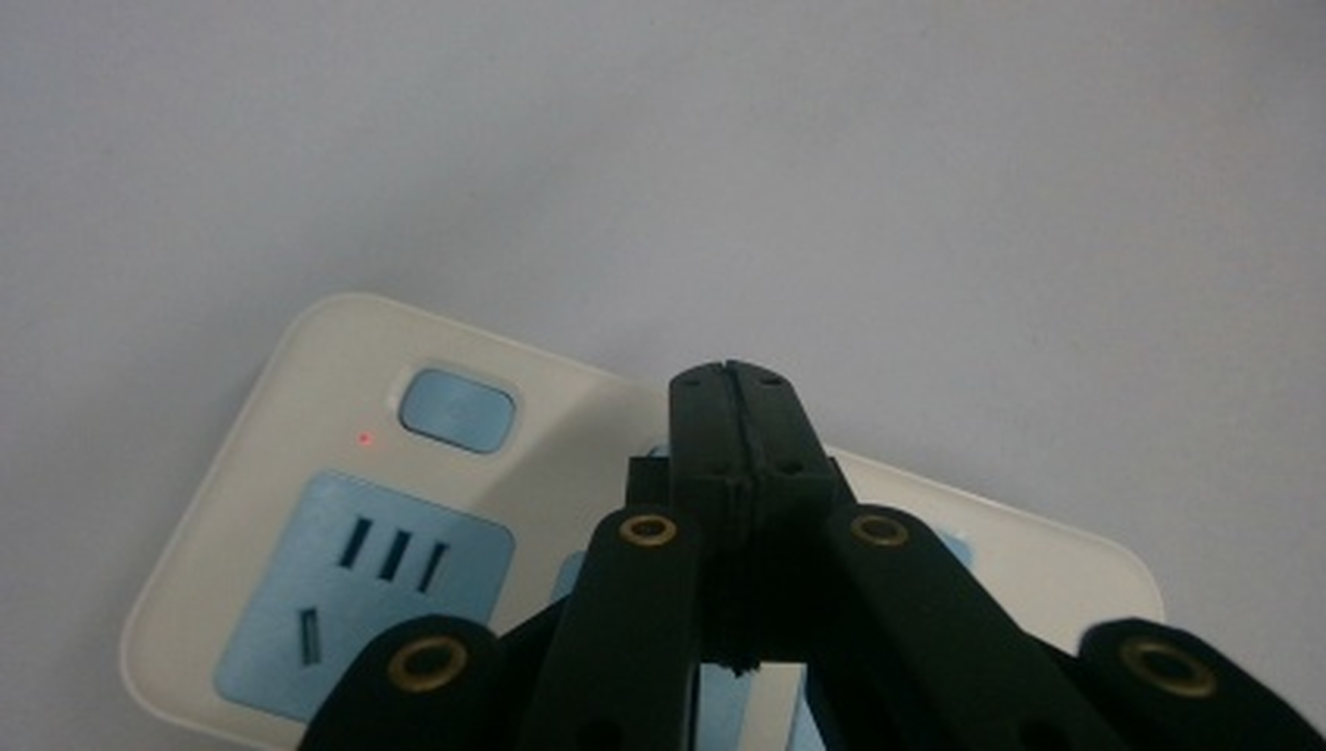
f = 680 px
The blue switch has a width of 1.2 cm.
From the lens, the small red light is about 11.1 cm away.
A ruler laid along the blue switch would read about 1.9 cm.
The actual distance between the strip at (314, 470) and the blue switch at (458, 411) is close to 2.4 cm.
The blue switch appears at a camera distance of 11.6 cm.
